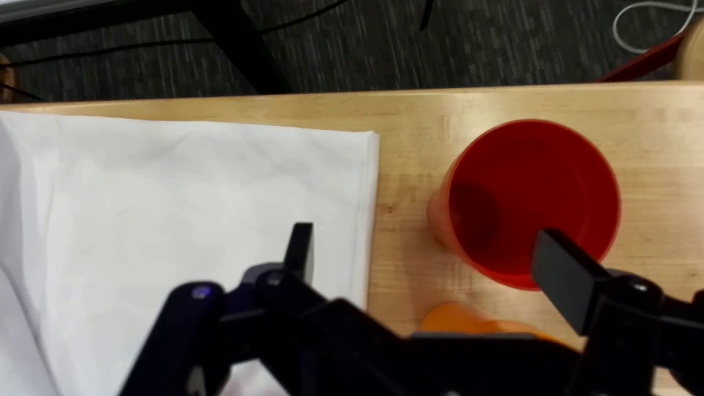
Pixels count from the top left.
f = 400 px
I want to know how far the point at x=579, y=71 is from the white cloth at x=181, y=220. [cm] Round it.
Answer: 148 cm
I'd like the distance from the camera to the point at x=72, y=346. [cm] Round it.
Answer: 36 cm
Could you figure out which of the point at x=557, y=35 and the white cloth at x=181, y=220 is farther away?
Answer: The point at x=557, y=35
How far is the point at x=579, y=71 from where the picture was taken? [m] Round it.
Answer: 1.41 m
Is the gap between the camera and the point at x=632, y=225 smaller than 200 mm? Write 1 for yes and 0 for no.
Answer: 0
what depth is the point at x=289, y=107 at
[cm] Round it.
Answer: 38 cm
